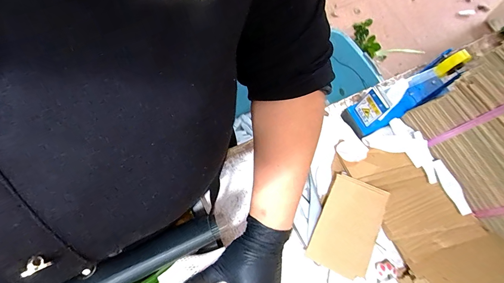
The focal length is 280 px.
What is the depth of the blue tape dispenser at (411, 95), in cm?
51.0
